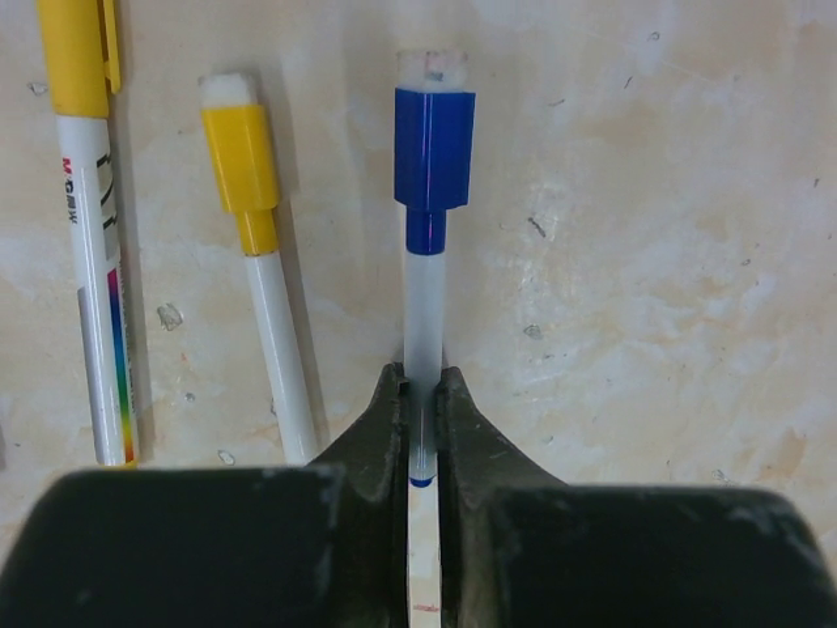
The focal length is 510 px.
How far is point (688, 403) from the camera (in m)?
0.167
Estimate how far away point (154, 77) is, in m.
0.122
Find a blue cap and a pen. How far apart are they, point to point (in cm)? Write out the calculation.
Blue cap: pixel (434, 123), depth ~ 9.6 cm
Pen: pixel (83, 72), depth ~ 11.3 cm
Offset across the image ~ 8.1 cm
Depth offset = 11.3 - 9.6 = 1.7 cm
Total distance = sqrt(offset across the image**2 + depth offset**2) = sqrt(8.1**2 + 1.7**2) = 8.3 cm
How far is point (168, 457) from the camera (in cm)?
15.5
